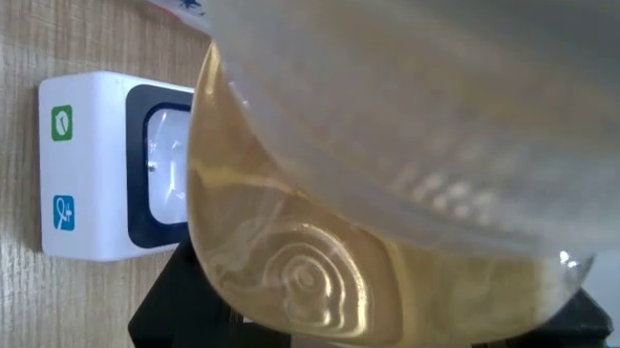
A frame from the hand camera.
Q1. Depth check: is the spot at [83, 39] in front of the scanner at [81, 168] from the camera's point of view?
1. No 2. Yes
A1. 1

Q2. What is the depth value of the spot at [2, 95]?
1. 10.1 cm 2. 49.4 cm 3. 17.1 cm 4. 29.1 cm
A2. 3

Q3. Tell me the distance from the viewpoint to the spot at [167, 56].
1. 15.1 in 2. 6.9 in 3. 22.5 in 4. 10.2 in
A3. 4

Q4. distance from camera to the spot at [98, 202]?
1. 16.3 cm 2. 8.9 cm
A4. 1

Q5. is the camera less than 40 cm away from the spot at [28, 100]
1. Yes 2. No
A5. 1

